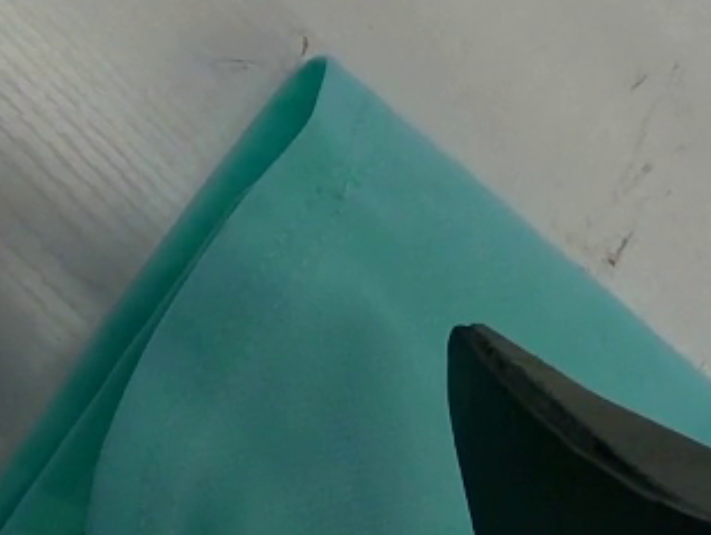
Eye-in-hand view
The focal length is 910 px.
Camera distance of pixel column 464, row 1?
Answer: The camera is 21 centimetres from pixel column 464, row 1.
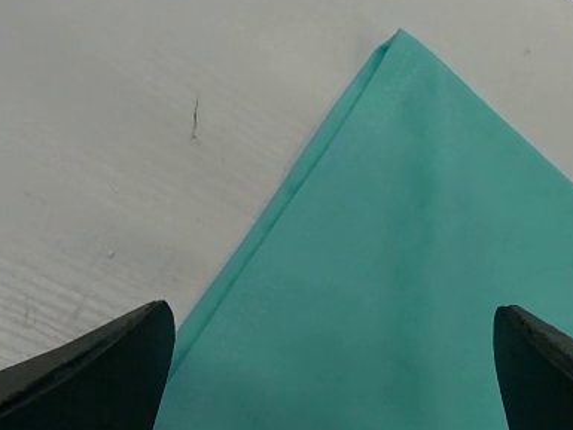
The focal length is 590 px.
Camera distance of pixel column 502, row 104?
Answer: The camera is 28 centimetres from pixel column 502, row 104.
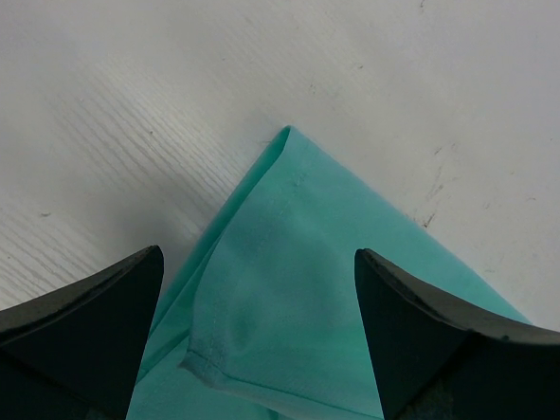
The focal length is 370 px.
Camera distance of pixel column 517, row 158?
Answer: The camera is 24 centimetres from pixel column 517, row 158.
